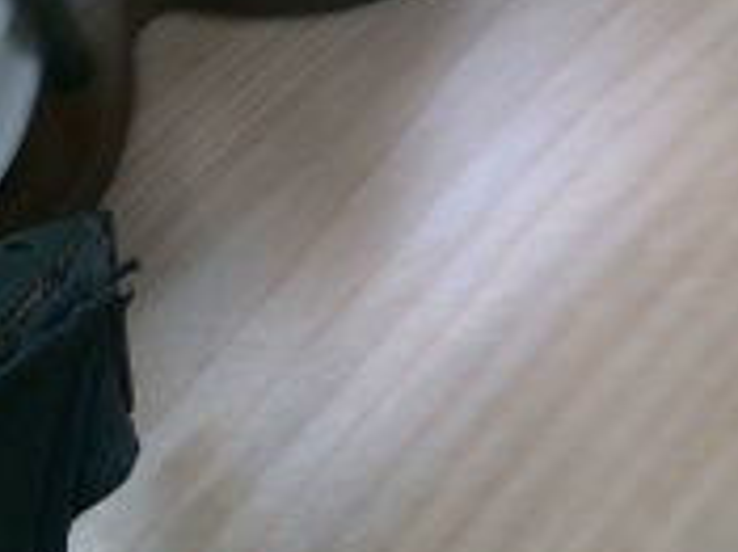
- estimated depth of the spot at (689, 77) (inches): 6.2
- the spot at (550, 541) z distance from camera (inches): 5.0
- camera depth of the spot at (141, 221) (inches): 5.6
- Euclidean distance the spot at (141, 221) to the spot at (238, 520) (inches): 1.9
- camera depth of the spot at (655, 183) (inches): 5.9
